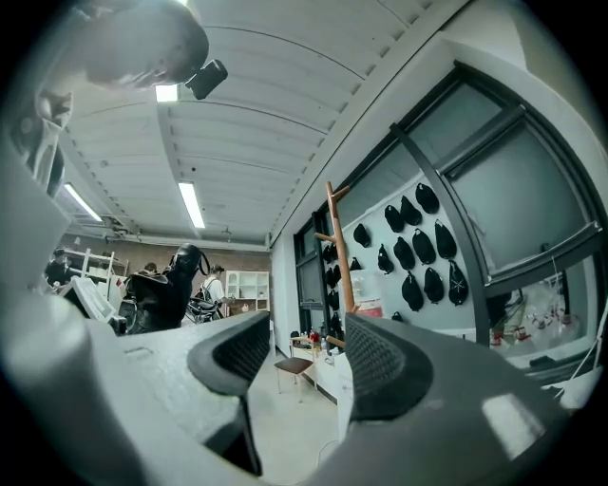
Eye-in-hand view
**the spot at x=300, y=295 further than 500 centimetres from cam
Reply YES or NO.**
NO

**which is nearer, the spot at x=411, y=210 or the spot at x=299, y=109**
The spot at x=411, y=210

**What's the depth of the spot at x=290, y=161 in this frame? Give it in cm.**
Roughly 174 centimetres

